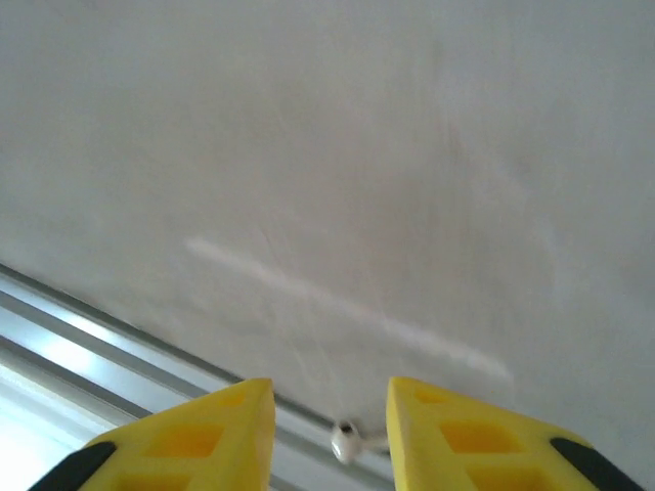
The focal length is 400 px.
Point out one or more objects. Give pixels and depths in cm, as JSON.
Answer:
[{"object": "white earbud", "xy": [344, 443], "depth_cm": 20.0}]

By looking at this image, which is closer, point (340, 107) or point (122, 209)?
point (340, 107)

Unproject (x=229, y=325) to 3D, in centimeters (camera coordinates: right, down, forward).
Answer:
(-4.8, 4.1, 20.8)

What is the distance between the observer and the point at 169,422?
0.070 meters

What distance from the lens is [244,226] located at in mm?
197

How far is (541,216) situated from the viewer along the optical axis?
0.528 ft

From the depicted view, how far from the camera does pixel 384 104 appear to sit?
17.0 centimetres

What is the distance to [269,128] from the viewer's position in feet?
0.607

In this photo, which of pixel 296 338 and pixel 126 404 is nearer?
pixel 296 338

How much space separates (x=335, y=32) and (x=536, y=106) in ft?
0.288

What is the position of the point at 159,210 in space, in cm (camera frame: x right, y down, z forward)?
(-8.5, -1.9, 20.8)

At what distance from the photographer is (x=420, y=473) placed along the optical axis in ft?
0.203

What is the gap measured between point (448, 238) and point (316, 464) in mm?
135

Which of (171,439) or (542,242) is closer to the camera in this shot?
(171,439)

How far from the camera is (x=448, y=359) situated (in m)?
0.181

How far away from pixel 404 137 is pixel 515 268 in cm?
7.2

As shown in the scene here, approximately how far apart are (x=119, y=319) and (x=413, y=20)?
0.697 ft

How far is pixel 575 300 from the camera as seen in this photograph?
0.163 metres
